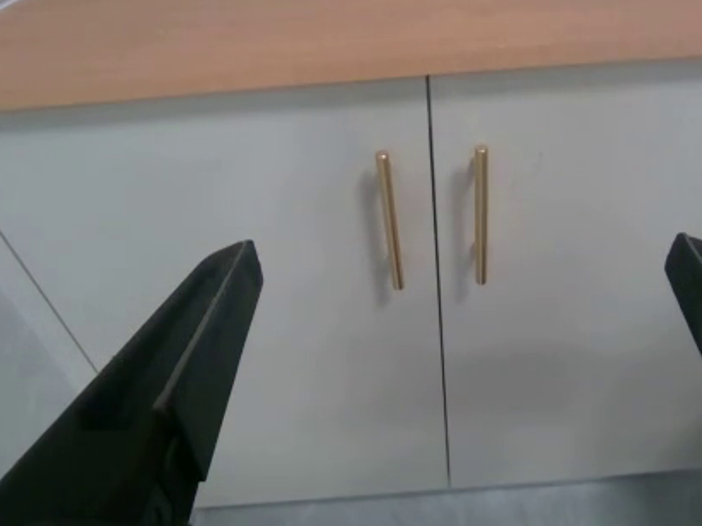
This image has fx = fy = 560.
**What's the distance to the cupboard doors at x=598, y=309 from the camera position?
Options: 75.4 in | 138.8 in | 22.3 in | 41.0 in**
22.3 in

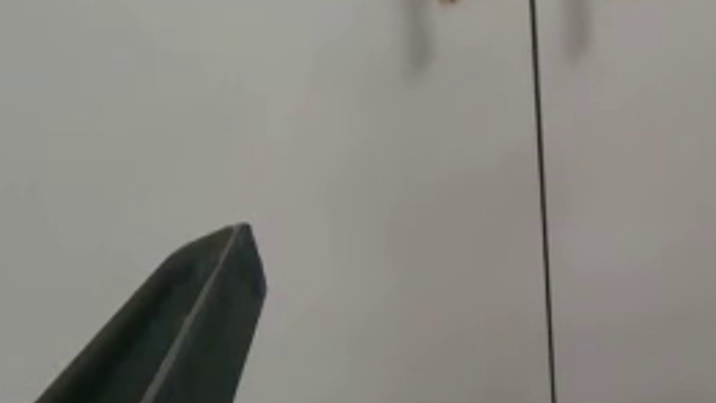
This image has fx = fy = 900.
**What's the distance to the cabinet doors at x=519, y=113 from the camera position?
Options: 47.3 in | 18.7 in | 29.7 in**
18.7 in

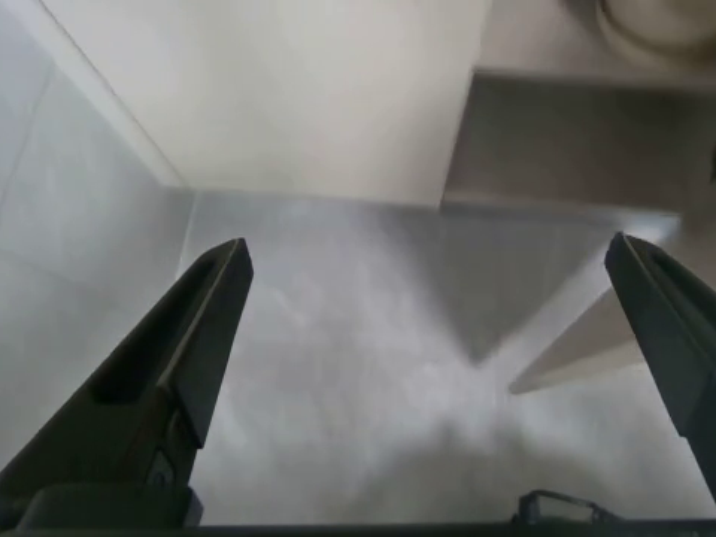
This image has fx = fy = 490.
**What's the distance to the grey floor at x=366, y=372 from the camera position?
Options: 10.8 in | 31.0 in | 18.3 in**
31.0 in

